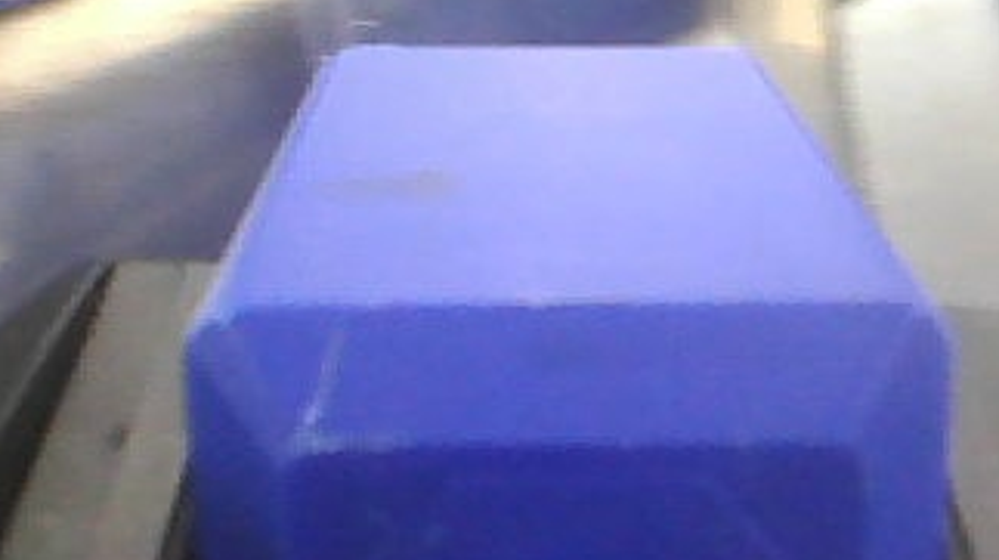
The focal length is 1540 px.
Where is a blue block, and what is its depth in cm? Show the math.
Position in the image: (570, 379)
Edges: (195, 458), (943, 464)
Apparent size = √((943 - 195)² + (464 - 458)²) = 748 px
Physical size ≈ 4.1 cm
Depth = focal length × physical size / apparent size = 1540 × 4.1 / 748 = 8.4 cm
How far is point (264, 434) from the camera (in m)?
0.078
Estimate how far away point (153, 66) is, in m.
0.642
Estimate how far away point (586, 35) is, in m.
0.653
